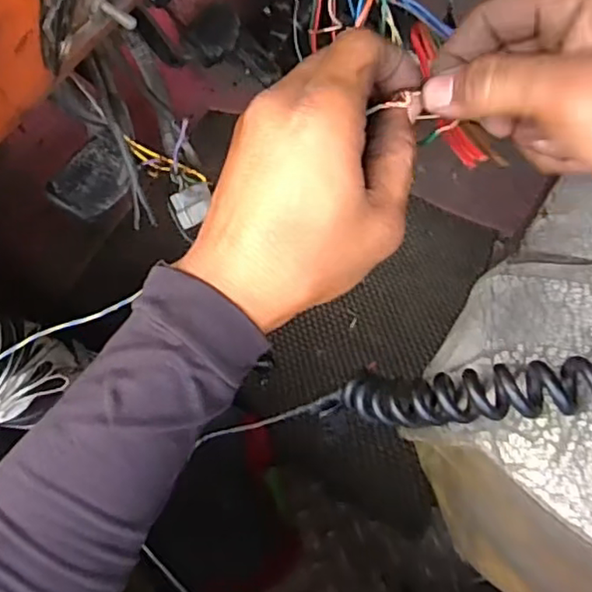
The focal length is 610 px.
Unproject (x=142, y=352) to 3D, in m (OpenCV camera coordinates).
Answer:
(-0.064, 0.022, 0.250)

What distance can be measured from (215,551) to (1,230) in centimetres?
42.2

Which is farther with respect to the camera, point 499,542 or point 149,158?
point 149,158

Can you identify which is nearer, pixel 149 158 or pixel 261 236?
pixel 261 236

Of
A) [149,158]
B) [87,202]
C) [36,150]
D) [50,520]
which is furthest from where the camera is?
[36,150]

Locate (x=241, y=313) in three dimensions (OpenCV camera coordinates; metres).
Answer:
(-0.024, 0.006, 0.250)

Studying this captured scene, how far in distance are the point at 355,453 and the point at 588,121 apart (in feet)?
1.49

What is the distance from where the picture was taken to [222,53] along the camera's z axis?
672 millimetres

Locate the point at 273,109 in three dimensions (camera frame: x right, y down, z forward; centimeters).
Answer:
(-1.0, -7.6, 24.2)

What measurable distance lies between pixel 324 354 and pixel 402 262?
0.509 ft

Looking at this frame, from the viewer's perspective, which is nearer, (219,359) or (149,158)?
(219,359)

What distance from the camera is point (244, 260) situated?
25.1 centimetres

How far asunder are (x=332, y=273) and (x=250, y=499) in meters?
0.41

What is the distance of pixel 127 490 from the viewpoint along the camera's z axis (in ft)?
0.80

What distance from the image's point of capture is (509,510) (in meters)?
0.31

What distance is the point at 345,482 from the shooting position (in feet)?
2.05

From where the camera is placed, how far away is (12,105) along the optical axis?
244 mm

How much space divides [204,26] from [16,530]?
0.59m

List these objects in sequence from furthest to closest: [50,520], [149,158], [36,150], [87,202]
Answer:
1. [36,150]
2. [87,202]
3. [149,158]
4. [50,520]

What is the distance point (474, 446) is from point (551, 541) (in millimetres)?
44

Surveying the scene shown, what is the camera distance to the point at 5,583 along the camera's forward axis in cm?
22.9

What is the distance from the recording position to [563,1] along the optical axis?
0.804ft

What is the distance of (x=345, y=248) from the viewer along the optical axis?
253 mm
